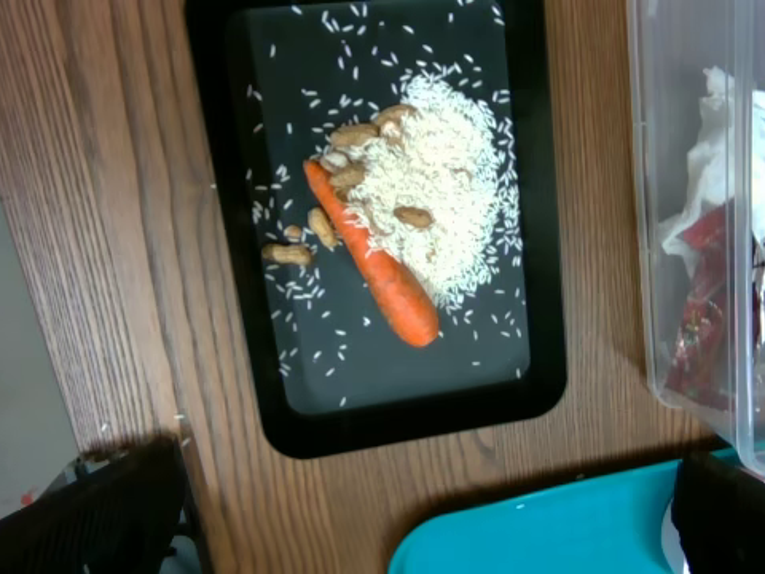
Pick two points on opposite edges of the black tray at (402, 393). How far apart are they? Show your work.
Actual size ≈ 20.5 cm
Opposite edges: (227, 230), (554, 207)
Apparent size = √((554 − 227)² + (230 − 207)²) = 328 px
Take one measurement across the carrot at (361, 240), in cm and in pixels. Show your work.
Actual size ≈ 12.8 cm
Opposite edges: (309, 161), (429, 342)
Apparent size = √((429 − 309)² + (342 − 161)²) = 217 px
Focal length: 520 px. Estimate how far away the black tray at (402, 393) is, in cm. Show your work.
Distance from the camera = focal length × actual size ÷ apparent size = 520 × 20.5 ÷ 328 = 32.5 cm
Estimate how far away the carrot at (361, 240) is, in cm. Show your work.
Distance from the camera = focal length × actual size ÷ apparent size = 520 × 12.8 ÷ 217 = 30.7 cm
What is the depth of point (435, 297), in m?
0.332
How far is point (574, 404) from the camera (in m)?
0.371
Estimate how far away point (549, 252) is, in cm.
34.4
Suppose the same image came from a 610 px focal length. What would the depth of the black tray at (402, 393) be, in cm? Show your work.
Distance from the camera = focal length × actual size ÷ apparent size = 610 × 20.5 ÷ 328 = 38.1 cm
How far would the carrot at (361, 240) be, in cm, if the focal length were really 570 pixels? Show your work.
Distance from the camera = focal length × actual size ÷ apparent size = 570 × 12.8 ÷ 217 = 33.6 cm
